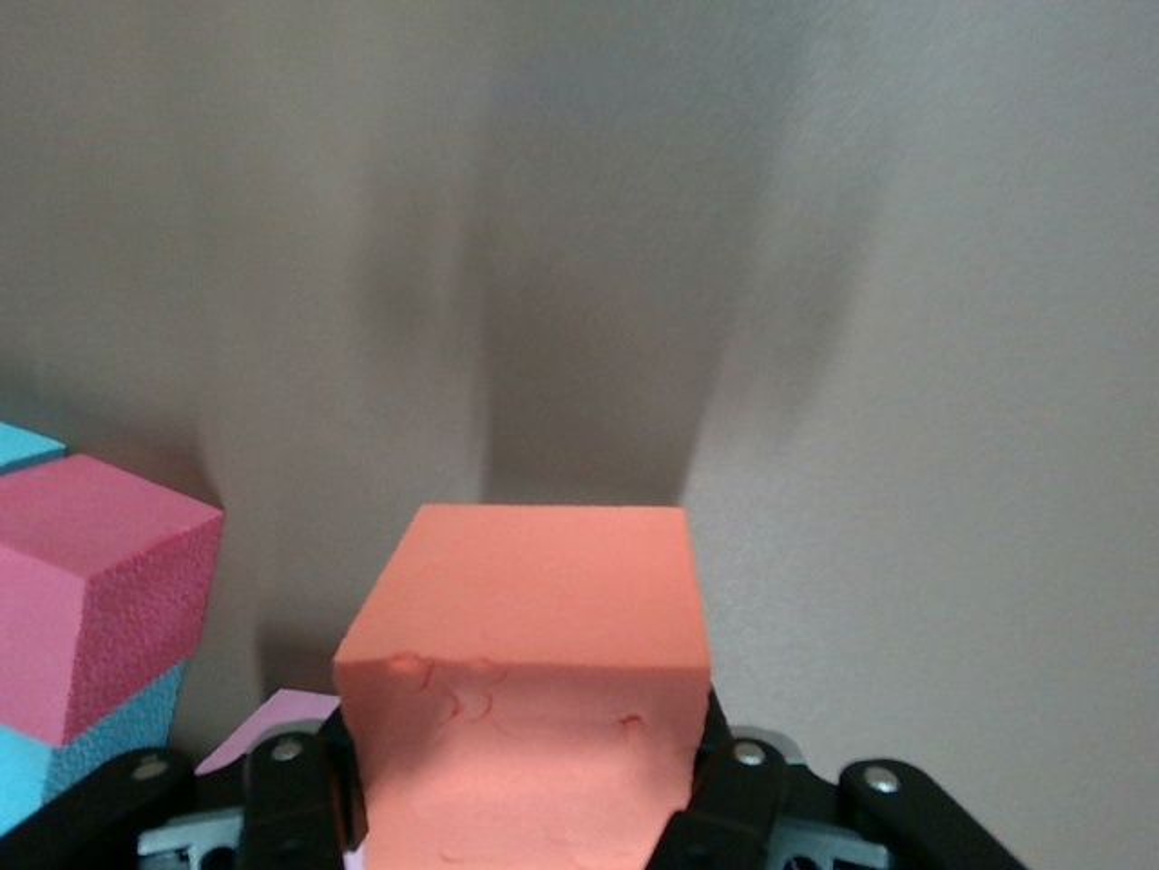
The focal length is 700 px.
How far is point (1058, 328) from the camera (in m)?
0.20
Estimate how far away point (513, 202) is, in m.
0.21
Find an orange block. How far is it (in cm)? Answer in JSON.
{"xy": [520, 662], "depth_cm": 10.8}
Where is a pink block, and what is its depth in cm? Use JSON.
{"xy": [105, 551], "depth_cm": 20.9}
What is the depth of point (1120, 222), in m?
0.19
